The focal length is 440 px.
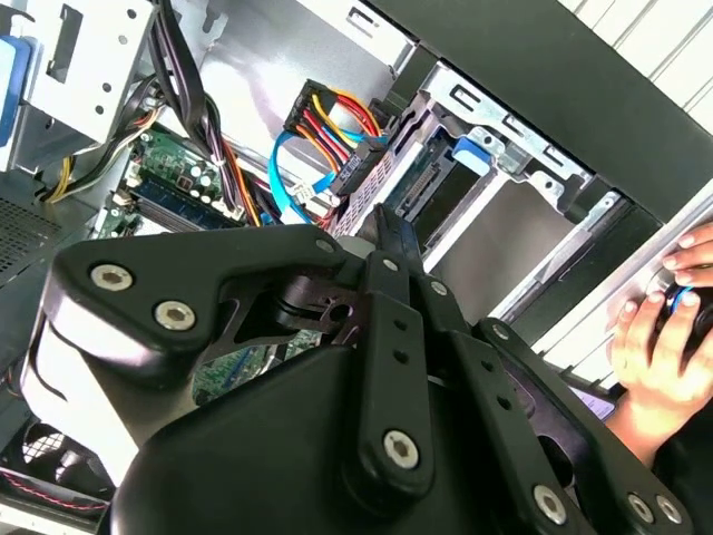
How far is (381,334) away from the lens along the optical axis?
89 mm

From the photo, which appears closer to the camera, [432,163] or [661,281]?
[432,163]

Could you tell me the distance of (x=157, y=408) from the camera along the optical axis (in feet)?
0.231

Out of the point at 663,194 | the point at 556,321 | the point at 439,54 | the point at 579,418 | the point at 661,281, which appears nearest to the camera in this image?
the point at 579,418

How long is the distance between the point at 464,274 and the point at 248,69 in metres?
0.214

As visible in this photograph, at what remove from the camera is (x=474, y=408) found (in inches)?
3.38

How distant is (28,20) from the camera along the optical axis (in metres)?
0.162

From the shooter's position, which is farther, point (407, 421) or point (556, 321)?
point (556, 321)

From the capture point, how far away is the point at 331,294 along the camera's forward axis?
12.1cm

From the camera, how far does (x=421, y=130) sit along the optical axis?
0.213 meters

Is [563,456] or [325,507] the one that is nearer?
[325,507]

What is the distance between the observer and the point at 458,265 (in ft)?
1.076

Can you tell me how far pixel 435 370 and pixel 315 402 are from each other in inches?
1.62

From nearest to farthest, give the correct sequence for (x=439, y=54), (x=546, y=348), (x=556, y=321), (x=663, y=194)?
(x=439, y=54)
(x=663, y=194)
(x=556, y=321)
(x=546, y=348)

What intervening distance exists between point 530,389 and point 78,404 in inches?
3.88

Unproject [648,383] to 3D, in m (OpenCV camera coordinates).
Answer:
(0.274, 0.112, 0.408)

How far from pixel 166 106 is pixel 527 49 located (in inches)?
10.30

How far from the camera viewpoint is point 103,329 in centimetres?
6.7

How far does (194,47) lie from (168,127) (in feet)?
0.294

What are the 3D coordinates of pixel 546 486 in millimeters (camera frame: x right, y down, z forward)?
(31, 36, 71)

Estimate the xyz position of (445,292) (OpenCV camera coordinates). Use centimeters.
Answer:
(2.7, 0.9, 13.3)

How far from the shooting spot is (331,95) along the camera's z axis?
0.185 metres
